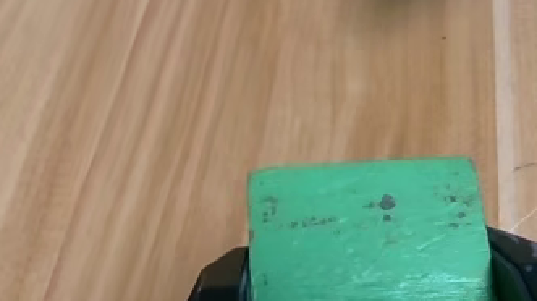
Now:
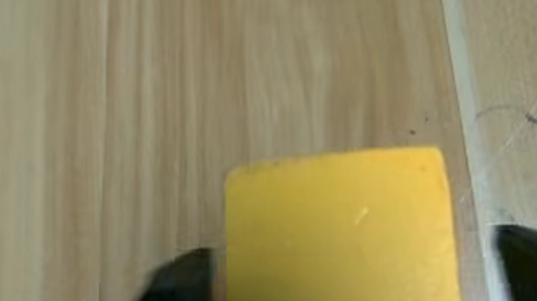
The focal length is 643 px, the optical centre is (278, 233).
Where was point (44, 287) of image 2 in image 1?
out of view
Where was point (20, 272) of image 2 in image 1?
out of view
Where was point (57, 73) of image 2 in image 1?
[79, 47]
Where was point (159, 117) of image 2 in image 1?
[172, 106]
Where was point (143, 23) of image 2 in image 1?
[180, 18]
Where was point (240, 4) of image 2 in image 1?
[284, 19]
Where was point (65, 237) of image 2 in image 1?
[36, 203]
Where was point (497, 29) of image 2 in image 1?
out of view
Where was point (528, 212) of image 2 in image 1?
out of view
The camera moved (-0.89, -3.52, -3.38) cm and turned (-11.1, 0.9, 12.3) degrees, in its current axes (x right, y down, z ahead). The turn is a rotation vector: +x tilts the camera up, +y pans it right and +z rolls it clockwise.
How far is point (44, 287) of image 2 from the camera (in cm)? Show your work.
Match in image 1: out of view, so can't triangulate
Estimated depth ~ 24.2 cm
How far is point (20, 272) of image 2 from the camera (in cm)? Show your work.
Match in image 1: out of view, so can't triangulate
Estimated depth ~ 24.5 cm
